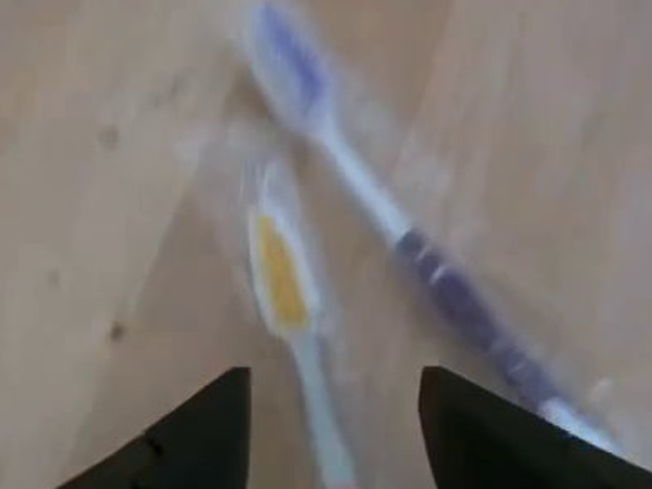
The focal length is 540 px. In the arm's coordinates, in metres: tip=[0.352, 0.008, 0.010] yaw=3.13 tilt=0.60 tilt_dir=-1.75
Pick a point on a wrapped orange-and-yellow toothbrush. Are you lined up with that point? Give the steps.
Wrapped orange-and-yellow toothbrush: pixel (287, 294)
Where the gripper would land, going straight down: (319, 389)
Gap right in the picture ≈ -0.007 m
Gap up in the picture ≈ 0.022 m
Picture right, in the arm's axes = (cos(yaw), sin(yaw)) = (cos(3.13), sin(3.13)) = (-1.000, 0.012)
Picture up, in the arm's axes = (-sin(yaw), cos(yaw)) = (-0.012, -1.000)
Move = gap right · picture right + gap up · picture up = -0.007 · (-1.000, 0.012) + 0.022 · (-0.012, -1.000) = (0.007, -0.022) m
Target = tip + move = (0.352, 0.008) + (0.007, -0.022) = (0.359, -0.014) m
Distance to move = √(0.007² + (-0.022)²) = 0.023 m
Lined up (within 0.02 m)? 0.023 ≥ 0.02, so no
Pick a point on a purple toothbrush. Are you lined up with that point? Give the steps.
Purple toothbrush: pixel (446, 286)
Where the gripper would land, going straight down: (319, 389)
Gap right in the picture ≈ 0.030 m
Gap up in the picture ≈ 0.023 m
Picture right, in the arm's axes = (cos(yaw), sin(yaw)) = (cos(3.13), sin(3.13)) = (-1.000, 0.012)
Picture up, in the arm's axes = (-sin(yaw), cos(yaw)) = (-0.012, -1.000)
Move = gap right · picture right + gap up · picture up = 0.030 · (-1.000, 0.012) + 0.023 · (-0.012, -1.000) = (-0.030, -0.023) m
Target = tip + move = (0.352, 0.008) + (-0.030, -0.023) = (0.322, -0.015) m
Distance to move = √((-0.030)² + (-0.023)²) = 0.038 m
Lined up (within 0.02 m)? 0.038 ≥ 0.02, so no
